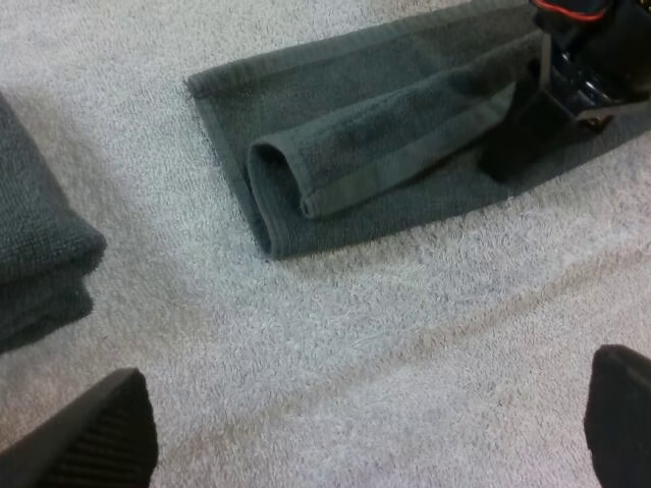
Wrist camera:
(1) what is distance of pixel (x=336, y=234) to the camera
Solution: 13.1 inches
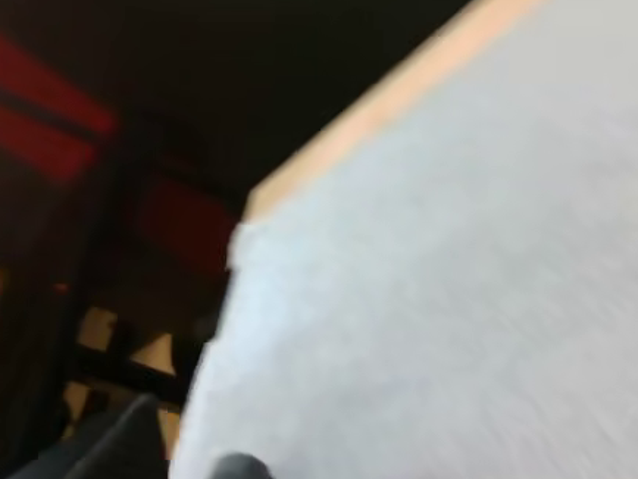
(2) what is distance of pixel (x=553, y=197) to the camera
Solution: 15.9 inches
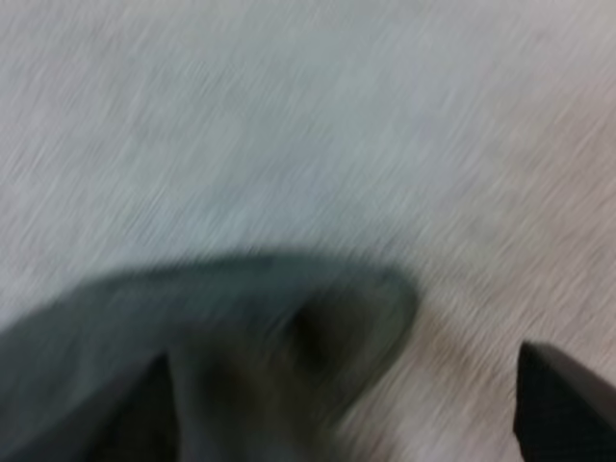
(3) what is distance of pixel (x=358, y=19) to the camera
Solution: 10.7 inches
